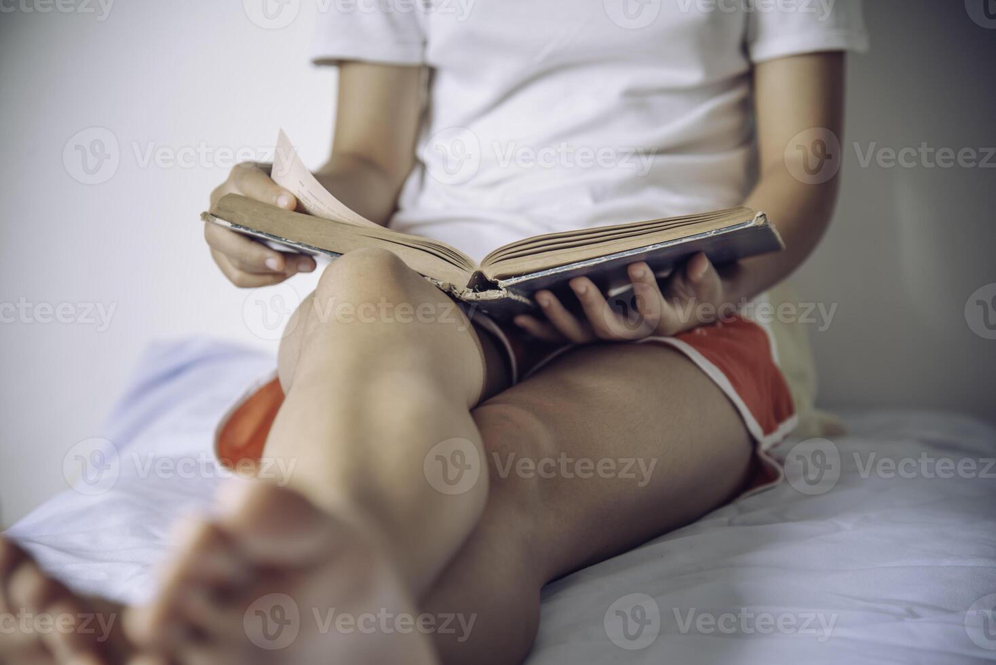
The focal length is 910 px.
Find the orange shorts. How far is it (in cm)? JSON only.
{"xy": [701, 345], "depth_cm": 58.7}
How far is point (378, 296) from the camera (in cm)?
43.1
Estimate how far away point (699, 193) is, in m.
0.690
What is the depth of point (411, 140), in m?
0.778
